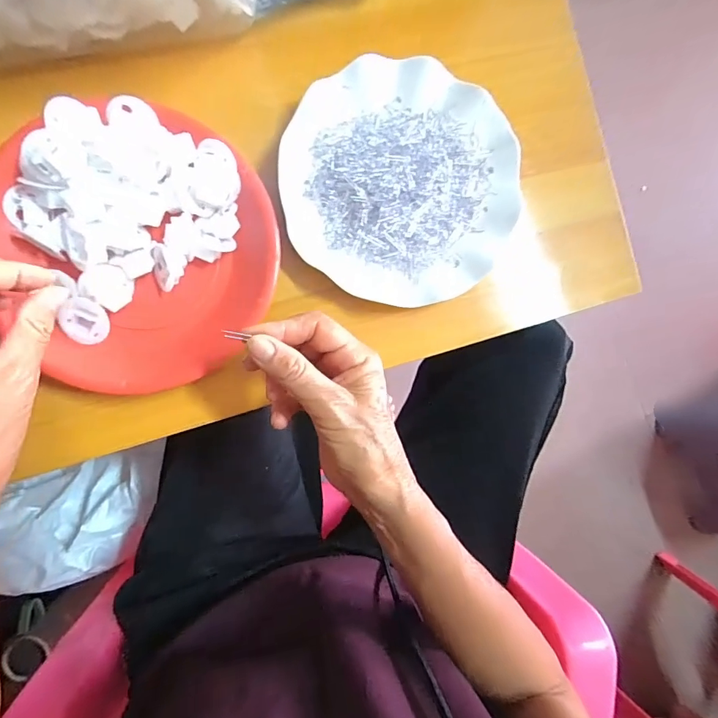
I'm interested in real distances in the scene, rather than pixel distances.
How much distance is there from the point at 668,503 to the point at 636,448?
0.425 feet

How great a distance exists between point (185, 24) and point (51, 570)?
1.725ft

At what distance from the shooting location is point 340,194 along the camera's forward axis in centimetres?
31.5

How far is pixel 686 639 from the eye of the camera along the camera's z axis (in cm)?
95.2

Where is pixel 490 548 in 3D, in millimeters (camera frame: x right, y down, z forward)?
(144, 208, 460)

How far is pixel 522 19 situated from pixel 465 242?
0.21 m

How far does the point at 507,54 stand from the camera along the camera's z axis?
37.3 centimetres

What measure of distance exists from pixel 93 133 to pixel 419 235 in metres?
0.23

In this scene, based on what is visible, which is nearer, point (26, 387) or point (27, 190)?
point (26, 387)

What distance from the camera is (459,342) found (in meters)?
0.34

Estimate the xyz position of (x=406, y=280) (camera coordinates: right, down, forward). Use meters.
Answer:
(0.037, -0.061, 0.325)

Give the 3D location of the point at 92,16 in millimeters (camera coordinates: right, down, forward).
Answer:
(-173, -222, 272)

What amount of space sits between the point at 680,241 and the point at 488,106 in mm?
1207

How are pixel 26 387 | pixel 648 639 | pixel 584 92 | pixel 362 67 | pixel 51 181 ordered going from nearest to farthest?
pixel 26 387 → pixel 51 181 → pixel 362 67 → pixel 584 92 → pixel 648 639

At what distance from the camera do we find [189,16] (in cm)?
29.0

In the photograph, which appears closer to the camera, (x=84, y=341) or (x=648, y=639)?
(x=84, y=341)

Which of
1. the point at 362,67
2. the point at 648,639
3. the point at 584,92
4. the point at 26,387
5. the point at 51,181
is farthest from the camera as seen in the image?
the point at 648,639

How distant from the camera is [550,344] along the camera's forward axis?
0.47m

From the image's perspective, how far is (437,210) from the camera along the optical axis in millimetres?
322

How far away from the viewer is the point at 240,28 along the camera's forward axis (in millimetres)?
310

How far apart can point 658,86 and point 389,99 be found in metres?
1.37

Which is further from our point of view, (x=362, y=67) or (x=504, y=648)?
(x=362, y=67)

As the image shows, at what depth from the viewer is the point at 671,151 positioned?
1206 millimetres
